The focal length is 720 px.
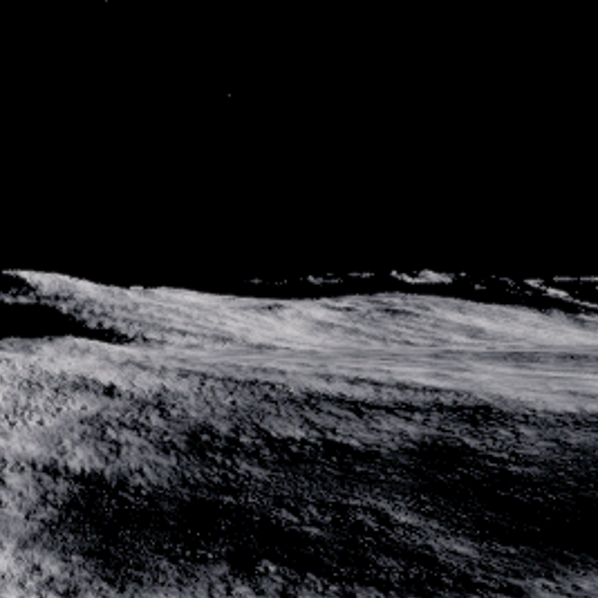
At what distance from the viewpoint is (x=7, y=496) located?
51058 mm

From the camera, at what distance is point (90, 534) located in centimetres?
4677

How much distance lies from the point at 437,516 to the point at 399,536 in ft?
14.5

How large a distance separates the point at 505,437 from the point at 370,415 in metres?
15.7

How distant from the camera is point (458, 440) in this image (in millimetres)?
69134

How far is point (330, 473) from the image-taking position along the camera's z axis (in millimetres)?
59409

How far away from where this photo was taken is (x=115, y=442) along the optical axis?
6601 cm

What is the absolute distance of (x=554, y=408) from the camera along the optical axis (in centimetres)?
8469

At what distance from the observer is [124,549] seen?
1736 inches

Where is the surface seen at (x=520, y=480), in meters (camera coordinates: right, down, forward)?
(15.70, 13.84, 55.57)

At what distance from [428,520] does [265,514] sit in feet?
35.8

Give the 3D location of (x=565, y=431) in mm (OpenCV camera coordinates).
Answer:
(23532, 13001, 71335)

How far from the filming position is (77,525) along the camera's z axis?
48.1 meters

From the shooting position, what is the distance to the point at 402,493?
53938 mm

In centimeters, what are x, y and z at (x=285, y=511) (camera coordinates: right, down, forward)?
(-99, 1551, 5071)
